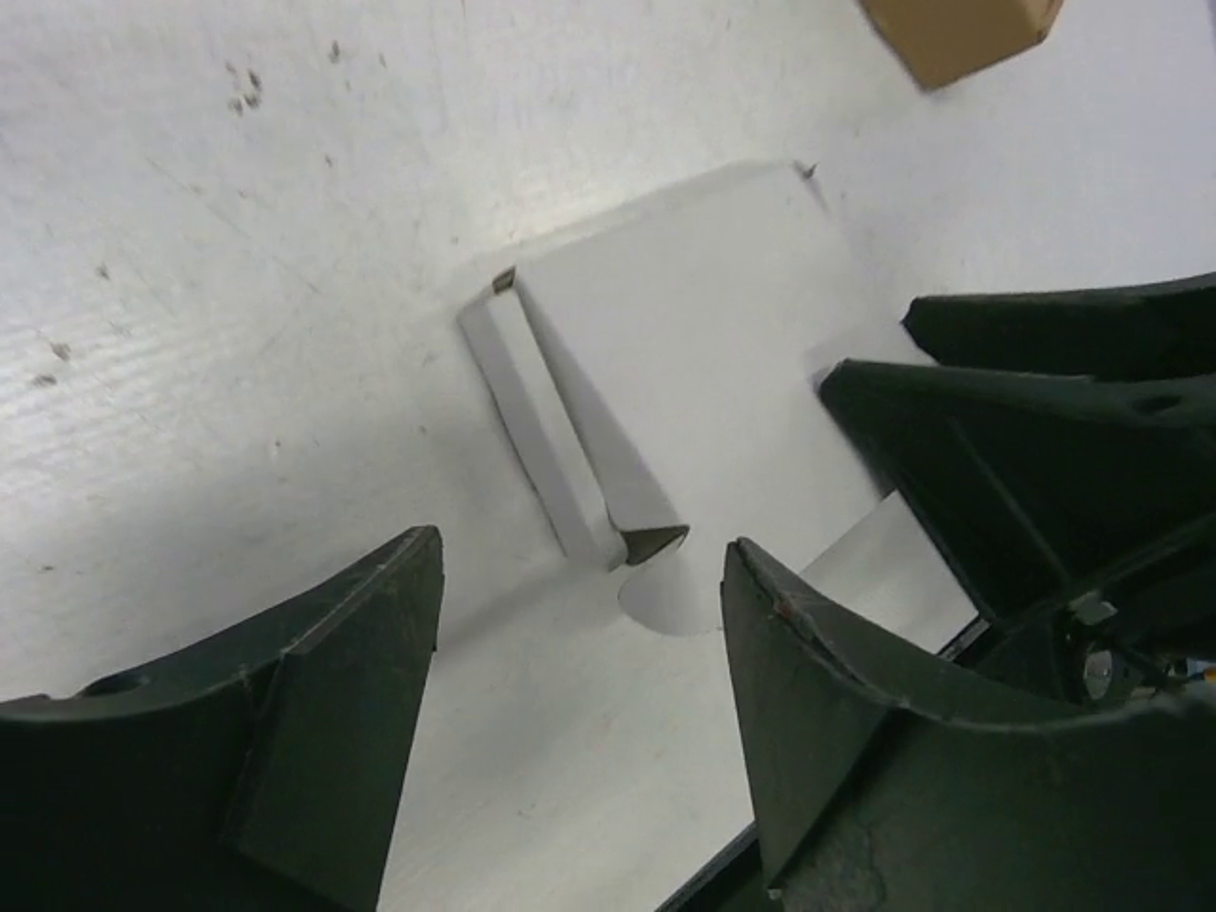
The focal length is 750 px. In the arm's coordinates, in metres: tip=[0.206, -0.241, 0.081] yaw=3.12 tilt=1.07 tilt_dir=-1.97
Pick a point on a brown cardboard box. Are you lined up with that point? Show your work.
Brown cardboard box: at (947, 38)
Going straight down, the gripper lands at: (451, 539)
Gap right in the image: about 0.190 m
Gap up in the image: about 0.199 m
Image right, in the arm's axes = (cos(yaw), sin(yaw)) = (cos(3.12), sin(3.12)) = (-1.000, 0.022)
Image up, in the arm's axes = (-sin(yaw), cos(yaw)) = (-0.022, -1.000)
Move = gap right * image right + gap up * image up = 0.190 * (-1.000, 0.022) + 0.199 * (-0.022, -1.000) = (-0.194, -0.195) m
Goal = tip + move = (0.206, -0.241) + (-0.194, -0.195) = (0.012, -0.436) m
Length of the move = sqrt((-0.194)^2 + (-0.195)^2) = 0.275 m
Lined up (within 0.02 m)? 0.275 >= 0.02, so no
